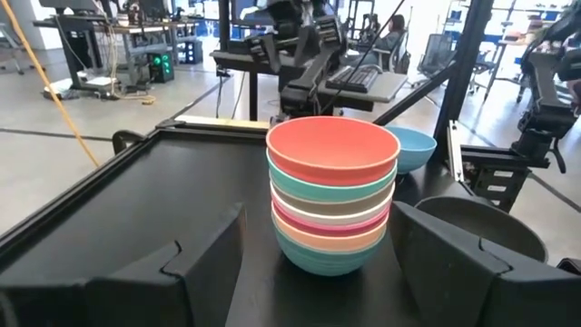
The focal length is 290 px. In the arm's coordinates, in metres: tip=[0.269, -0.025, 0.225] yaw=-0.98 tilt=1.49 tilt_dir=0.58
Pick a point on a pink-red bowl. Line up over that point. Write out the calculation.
Pink-red bowl: pixel (313, 228)
Going straight down, the gripper lands: below the picture
Gap right in the picture ≈ 0.021 m
Gap up in the picture ≈ 0.169 m
Picture right, in the arm's axes = (cos(yaw), sin(yaw)) = (cos(-0.98), sin(-0.98)) = (0.557, -0.830)
Picture up, in the arm's axes = (-sin(yaw), cos(yaw)) = (0.830, 0.557)
Move = gap right × picture right + gap up × picture up = 0.021 × (0.557, -0.830) + 0.169 × (0.830, 0.557) = (0.152, 0.077) m
Goal = tip + move = (0.269, -0.025) + (0.152, 0.077) = (0.421, 0.052) m
Distance to move = √(0.152² + 0.077²) = 0.170 m
Lined up already (within 0.02 m)? 0.170 ≥ 0.02, so no
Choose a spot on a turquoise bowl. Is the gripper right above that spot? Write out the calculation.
Turquoise bowl: pixel (303, 190)
Going straight down, the gripper lands: below the picture
Gap right in the picture ≈ 0.006 m
Gap up in the picture ≈ 0.167 m
Picture right, in the arm's axes = (cos(yaw), sin(yaw)) = (cos(-0.98), sin(-0.98)) = (0.557, -0.830)
Picture up, in the arm's axes = (-sin(yaw), cos(yaw)) = (0.830, 0.557)
Move = gap right × picture right + gap up × picture up = 0.006 × (0.557, -0.830) + 0.167 × (0.830, 0.557) = (0.142, 0.088) m
Goal = tip + move = (0.269, -0.025) + (0.142, 0.088) = (0.411, 0.063) m
Distance to move = √(0.142² + 0.088²) = 0.167 m
Lined up (within 0.02 m)? 0.167 ≥ 0.02, so no
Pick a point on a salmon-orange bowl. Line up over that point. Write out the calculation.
Salmon-orange bowl: pixel (354, 243)
Going straight down, the gripper lands: below the picture
Gap right in the picture ≈ 0.068 m
Gap up in the picture ≈ 0.170 m
Picture right, in the arm's axes = (cos(yaw), sin(yaw)) = (cos(-0.98), sin(-0.98)) = (0.557, -0.830)
Picture up, in the arm's axes = (-sin(yaw), cos(yaw)) = (0.830, 0.557)
Move = gap right × picture right + gap up × picture up = 0.068 × (0.557, -0.830) + 0.170 × (0.830, 0.557) = (0.179, 0.038) m
Goal = tip + move = (0.269, -0.025) + (0.179, 0.038) = (0.448, 0.013) m
Distance to move = √(0.179² + 0.038²) = 0.183 m
Lined up already (within 0.02 m)? 0.183 ≥ 0.02, so no
